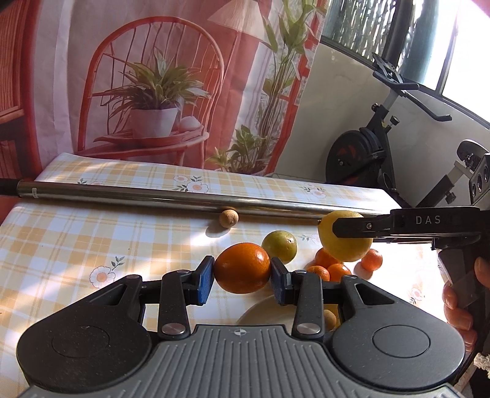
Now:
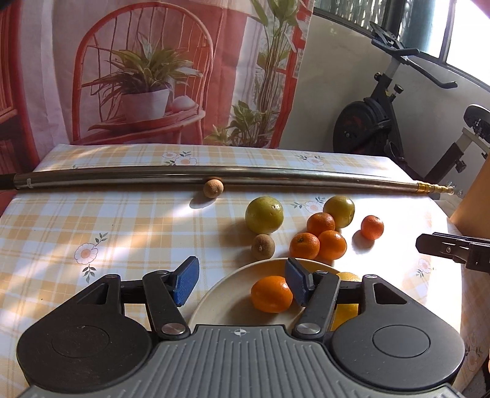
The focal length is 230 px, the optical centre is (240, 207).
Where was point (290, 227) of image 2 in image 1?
[300, 259]
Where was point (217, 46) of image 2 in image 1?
[228, 69]
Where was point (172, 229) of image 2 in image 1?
[191, 257]
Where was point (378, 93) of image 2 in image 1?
[374, 124]
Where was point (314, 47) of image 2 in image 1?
[316, 74]
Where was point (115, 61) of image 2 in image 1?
[129, 73]
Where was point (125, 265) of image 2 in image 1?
hidden
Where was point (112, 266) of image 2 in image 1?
hidden
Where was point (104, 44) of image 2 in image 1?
[120, 54]
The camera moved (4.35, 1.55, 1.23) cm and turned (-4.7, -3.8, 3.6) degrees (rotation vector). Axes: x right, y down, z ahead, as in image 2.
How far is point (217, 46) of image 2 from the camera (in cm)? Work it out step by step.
Match in image 1: (228, 69)
Lens distortion: too large to triangulate
Depth by eye: about 56.5 cm
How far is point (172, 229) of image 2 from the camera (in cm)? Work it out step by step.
Match in image 1: (191, 257)
Lens distortion: small
Without the rotation = (191, 257) rotated by (4.7, 3.8, -3.6) degrees = (210, 240)
Disparity in x = 210 - 172 = 38 px
Pixels from centre = 210 - 240 = -30 px
Depth = (focal length * move right - pixels from centre * move ahead) / disparity = (230 * 4.35 - (-30) * 1.23) / 38 = (1000.5 - (-36.9)) / 38 = 1037.4 / 38 = 27.3 cm
